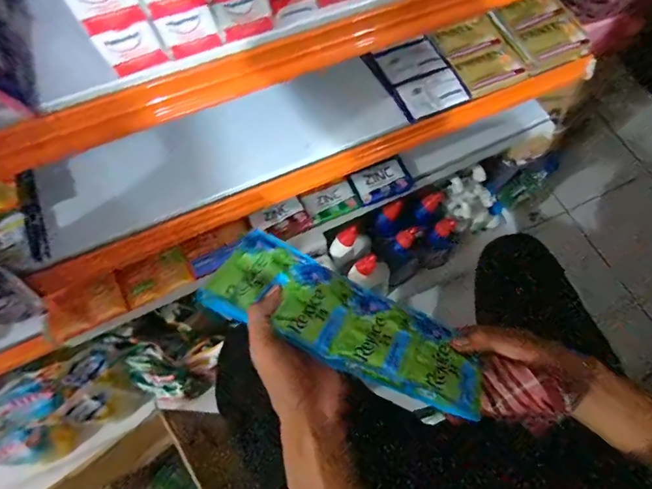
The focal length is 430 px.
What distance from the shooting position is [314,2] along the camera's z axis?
37.4 cm

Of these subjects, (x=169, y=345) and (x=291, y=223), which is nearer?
(x=291, y=223)

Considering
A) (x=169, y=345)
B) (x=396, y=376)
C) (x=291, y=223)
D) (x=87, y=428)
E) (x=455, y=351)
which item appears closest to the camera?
(x=396, y=376)

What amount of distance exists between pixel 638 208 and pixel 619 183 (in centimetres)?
7.9

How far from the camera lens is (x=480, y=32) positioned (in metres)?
0.614

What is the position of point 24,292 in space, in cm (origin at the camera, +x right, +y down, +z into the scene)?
(-32.2, 5.2, 49.3)

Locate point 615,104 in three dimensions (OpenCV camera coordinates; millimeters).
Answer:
(586, -283, 817)

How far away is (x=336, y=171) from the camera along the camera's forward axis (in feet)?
2.029

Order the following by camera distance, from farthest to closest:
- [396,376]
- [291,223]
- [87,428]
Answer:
1. [87,428]
2. [291,223]
3. [396,376]

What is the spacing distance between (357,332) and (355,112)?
348 millimetres

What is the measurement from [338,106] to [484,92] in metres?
0.204

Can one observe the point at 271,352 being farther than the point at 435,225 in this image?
No

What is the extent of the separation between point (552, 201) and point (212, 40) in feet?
3.285

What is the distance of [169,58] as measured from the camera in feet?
1.179

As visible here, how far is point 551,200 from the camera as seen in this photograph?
1.083 m

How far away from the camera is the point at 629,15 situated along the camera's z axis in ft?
2.119

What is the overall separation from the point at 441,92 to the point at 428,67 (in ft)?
0.148

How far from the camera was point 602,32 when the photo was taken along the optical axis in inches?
27.53

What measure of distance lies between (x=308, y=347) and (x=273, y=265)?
9.2cm

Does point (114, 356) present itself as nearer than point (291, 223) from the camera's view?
No

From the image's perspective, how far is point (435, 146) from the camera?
730 millimetres

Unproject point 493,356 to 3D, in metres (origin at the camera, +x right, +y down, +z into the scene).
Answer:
(0.155, 0.104, 0.385)

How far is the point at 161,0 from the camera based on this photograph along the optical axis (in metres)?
0.319
